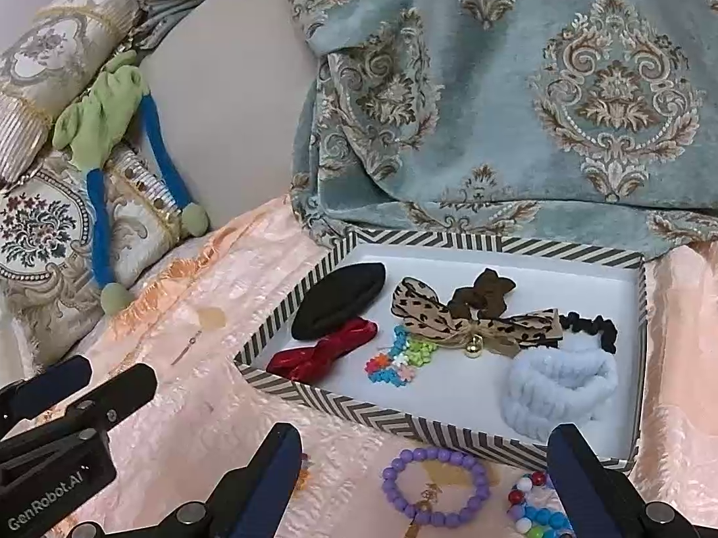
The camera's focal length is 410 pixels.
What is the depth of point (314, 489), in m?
0.267
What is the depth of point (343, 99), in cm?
47.4
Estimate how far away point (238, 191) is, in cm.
74.4
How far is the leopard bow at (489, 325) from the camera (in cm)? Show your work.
Real size ~ 13.9 cm
Edges: (392, 304), (557, 340)
Size in pixels = sqrt((557 - 392)**2 + (340 - 304)**2) = 169 px
Depth = focal length * real size / size in pixels = 410 * 13.9 / 169 = 33.7 cm
